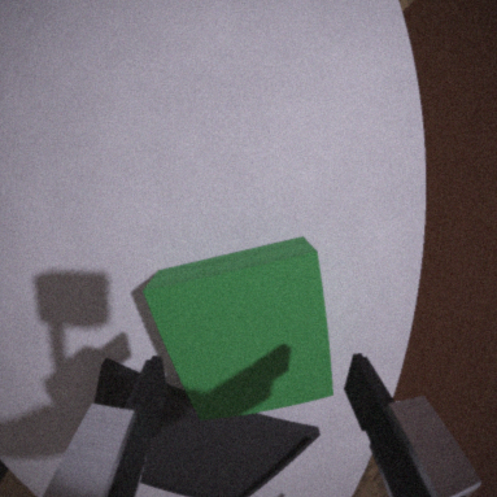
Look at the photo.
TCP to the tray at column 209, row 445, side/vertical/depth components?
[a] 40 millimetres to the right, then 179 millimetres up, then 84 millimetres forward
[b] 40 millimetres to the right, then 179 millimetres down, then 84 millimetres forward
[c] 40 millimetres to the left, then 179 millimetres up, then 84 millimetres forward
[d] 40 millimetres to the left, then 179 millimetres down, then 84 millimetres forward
d
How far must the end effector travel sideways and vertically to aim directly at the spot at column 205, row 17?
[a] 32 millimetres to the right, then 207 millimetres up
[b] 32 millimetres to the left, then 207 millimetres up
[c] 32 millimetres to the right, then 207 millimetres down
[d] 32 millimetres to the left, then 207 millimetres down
b
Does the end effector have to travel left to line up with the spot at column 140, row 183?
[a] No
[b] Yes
b
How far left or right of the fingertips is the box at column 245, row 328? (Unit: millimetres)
5 millimetres to the left
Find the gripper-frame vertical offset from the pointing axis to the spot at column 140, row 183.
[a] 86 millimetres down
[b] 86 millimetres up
b
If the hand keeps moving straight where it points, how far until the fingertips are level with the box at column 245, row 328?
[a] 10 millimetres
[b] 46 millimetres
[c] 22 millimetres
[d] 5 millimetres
b
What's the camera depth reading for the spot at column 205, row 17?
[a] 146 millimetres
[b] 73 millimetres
a
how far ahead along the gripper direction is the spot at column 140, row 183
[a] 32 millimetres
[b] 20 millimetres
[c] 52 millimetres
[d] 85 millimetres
d
